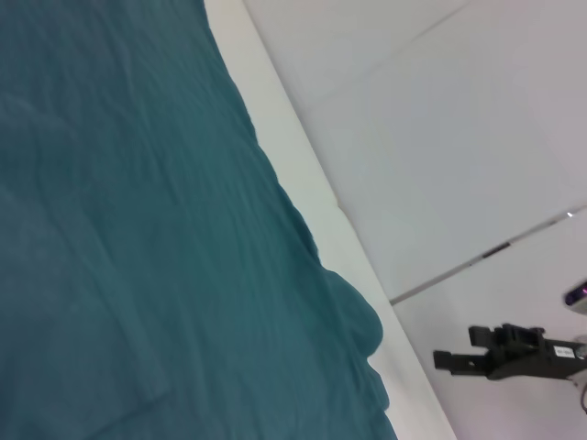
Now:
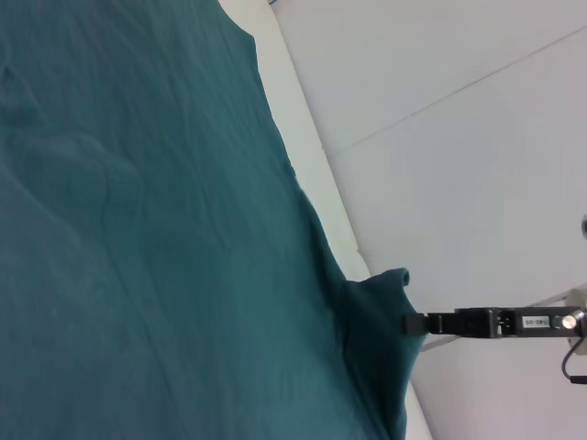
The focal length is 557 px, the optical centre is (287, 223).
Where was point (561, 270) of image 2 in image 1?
[535, 202]
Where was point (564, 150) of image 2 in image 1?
[529, 84]
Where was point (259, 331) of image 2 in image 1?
[237, 289]
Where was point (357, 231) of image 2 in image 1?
[335, 187]
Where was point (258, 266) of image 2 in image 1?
[232, 228]
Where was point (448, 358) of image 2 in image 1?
[434, 299]
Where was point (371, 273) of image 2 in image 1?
[352, 226]
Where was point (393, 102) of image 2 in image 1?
[358, 53]
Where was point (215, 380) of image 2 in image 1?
[196, 337]
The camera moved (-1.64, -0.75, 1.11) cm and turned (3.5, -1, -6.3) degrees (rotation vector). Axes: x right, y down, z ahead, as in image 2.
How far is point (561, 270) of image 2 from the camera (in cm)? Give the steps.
Same point in image 1: (535, 202)
Lens distortion: small
Corrected for the turn = (535, 202) rotated by (-3.5, 1, 6.3) degrees = (546, 264)
Parallax in x = 546 - 561 = -15 px
Pixels from centre = 546 - 287 = 259 px
Depth = (focal length · move right - pixels from centre · move ahead) / parallax = (557 · (-1.64) - 259 · 1.11) / (-15) = (-913.48 - 287.49) / (-15) = -1200.97 / (-15) = 80.1 cm
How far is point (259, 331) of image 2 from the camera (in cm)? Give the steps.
Same point in image 1: (237, 289)
Lens distortion: small
Corrected for the turn = (237, 289) rotated by (-3.5, 1, 6.3) degrees = (238, 318)
Parallax in x = 238 - 259 = -21 px
Pixels from centre = 238 - 287 = -49 px
Depth = (focal length · move right - pixels from centre · move ahead) / parallax = (557 · (-1.64) - (-49) · 1.11) / (-21) = (-913.48 - (-54.39)) / (-21) = -859.09 / (-21) = 40.9 cm
